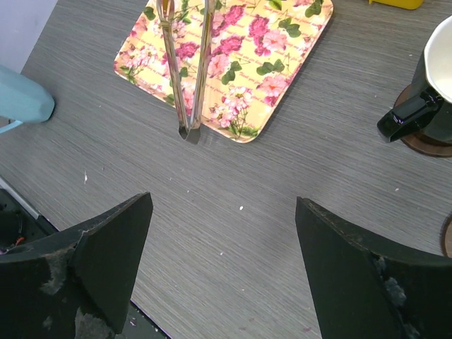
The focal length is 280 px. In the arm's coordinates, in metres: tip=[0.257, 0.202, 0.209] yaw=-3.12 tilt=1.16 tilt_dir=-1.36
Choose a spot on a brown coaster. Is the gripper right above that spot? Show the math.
Brown coaster: at (427, 146)
Where the gripper would land: (288, 222)
Error right in the picture ~ 0.145 m
Error up in the picture ~ 0.073 m
Picture right, in the arm's axes = (cos(yaw), sin(yaw)) = (cos(-3.12), sin(-3.12)) = (-1.000, -0.022)
Picture up, in the arm's axes = (-sin(yaw), cos(yaw)) = (0.022, -1.000)
Move = error right * picture right + error up * picture up = 0.145 * (-1.000, -0.022) + 0.073 * (0.022, -1.000) = (-0.143, -0.076) m
Target = tip + move = (0.257, 0.202) + (-0.143, -0.076) = (0.114, 0.126) m
Length of the move = sqrt((-0.143)**2 + (-0.076)**2) = 0.162 m
Lined up (within 0.02 m)? 0.162 >= 0.02, so no
